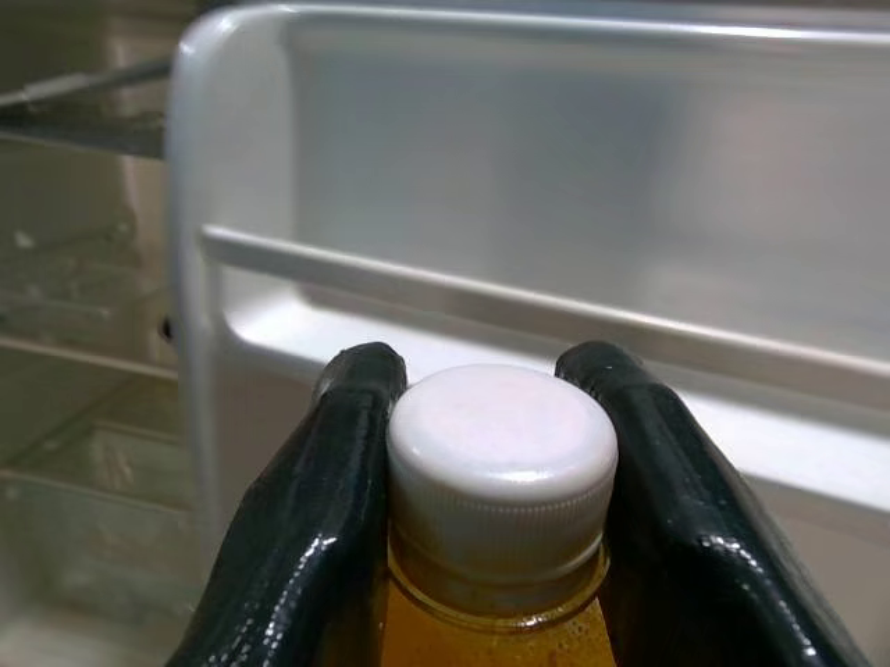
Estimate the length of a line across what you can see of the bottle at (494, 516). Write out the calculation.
Real span ≈ 2.5 cm
Edge pixels: (391, 515), (604, 518)
Span in the image = √((604 - 391)² + (518 - 515)²) = 213 px
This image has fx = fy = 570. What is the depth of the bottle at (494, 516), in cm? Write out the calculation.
Depth = focal length × real span / span in the image = 570 × 2.5 / 213 = 6.7 cm
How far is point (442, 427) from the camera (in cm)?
6.8
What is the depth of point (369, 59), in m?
0.22
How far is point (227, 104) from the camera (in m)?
0.23
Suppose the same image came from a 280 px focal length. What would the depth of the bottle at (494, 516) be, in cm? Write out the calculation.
Depth = focal length × real span / span in the image = 280 × 2.5 / 213 = 3.3 cm
